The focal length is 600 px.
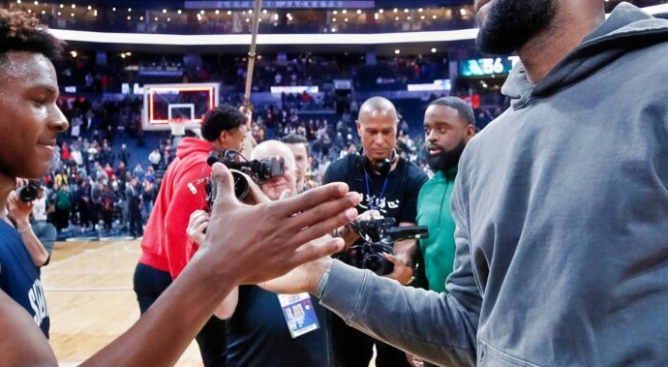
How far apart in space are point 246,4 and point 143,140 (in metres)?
11.3

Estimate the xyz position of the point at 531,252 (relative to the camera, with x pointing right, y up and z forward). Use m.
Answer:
(0.40, -0.14, 1.24)

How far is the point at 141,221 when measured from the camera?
16.7 meters

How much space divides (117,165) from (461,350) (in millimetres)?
22914

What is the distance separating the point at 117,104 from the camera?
93.5 ft

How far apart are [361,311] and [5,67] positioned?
1.13 metres

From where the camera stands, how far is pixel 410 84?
32528 mm

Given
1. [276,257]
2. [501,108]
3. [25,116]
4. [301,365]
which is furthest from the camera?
[501,108]

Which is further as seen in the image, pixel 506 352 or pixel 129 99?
pixel 129 99

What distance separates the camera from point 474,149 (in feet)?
5.28

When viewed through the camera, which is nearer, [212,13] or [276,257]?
[276,257]

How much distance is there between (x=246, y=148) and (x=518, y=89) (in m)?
3.38

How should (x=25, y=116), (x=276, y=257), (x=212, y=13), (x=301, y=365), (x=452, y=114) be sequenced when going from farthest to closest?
1. (x=212, y=13)
2. (x=452, y=114)
3. (x=301, y=365)
4. (x=25, y=116)
5. (x=276, y=257)

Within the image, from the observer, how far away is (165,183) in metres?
4.12

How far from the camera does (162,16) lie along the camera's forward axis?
110ft

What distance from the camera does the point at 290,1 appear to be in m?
34.0

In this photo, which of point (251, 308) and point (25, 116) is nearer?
point (25, 116)

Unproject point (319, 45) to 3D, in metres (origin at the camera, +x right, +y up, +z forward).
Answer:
(-0.79, 7.89, 34.02)

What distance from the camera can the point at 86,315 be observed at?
752 cm

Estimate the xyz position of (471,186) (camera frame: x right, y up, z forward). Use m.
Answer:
(0.36, -0.01, 1.55)

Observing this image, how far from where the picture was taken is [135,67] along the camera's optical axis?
108 ft

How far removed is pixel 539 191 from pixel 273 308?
67.0 inches

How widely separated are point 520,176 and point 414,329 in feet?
1.75
